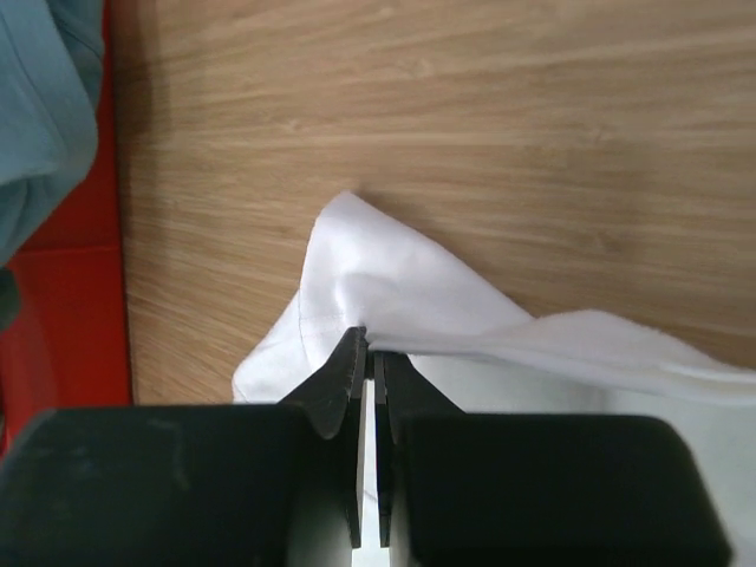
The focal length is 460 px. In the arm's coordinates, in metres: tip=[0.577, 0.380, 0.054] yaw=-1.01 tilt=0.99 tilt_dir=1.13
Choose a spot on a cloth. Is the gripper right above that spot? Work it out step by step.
Cloth: at (373, 274)
Where the gripper would land: (413, 328)
Gap right in the image ≈ -0.018 m
Gap up in the image ≈ 0.018 m
Image right, in the arm's axes = (cos(yaw), sin(yaw)) = (cos(-1.01), sin(-1.01)) = (0.532, -0.847)
Image up, in the arm's axes = (-sin(yaw), cos(yaw)) = (0.847, 0.532)
Move = gap right × image right + gap up × image up = -0.018 × (0.532, -0.847) + 0.018 × (0.847, 0.532) = (0.006, 0.025) m
New position = tip + move = (0.577, 0.380) + (0.006, 0.025) = (0.583, 0.405) m
Distance to move = √(0.006² + 0.025²) = 0.026 m
Lined up (within 0.02 m)? 0.026 ≥ 0.02, so no
